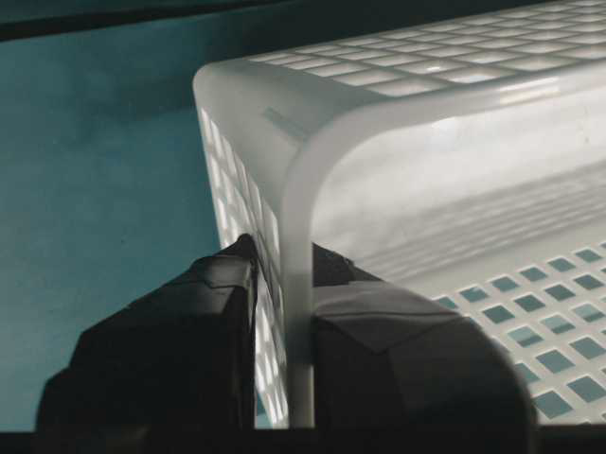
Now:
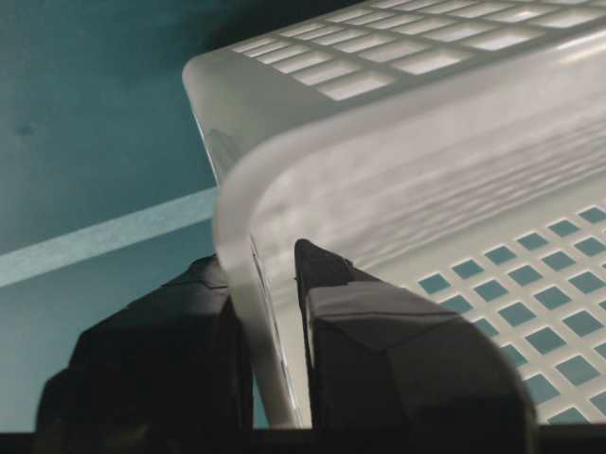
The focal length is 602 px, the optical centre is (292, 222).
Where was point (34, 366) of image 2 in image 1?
out of view
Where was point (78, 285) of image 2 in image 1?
out of view
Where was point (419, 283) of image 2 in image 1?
out of view
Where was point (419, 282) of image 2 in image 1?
out of view
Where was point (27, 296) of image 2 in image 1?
out of view
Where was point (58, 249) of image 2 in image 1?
out of view
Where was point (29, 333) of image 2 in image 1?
out of view
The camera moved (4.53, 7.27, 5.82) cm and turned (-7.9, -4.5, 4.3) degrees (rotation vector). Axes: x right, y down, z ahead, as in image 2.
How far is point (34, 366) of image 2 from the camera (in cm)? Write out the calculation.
Match in image 1: out of view, so can't triangulate
Depth by eye ≈ 23.7 cm
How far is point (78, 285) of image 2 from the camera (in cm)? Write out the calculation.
Match in image 1: out of view, so can't triangulate
Depth by eye ≈ 22.5 cm
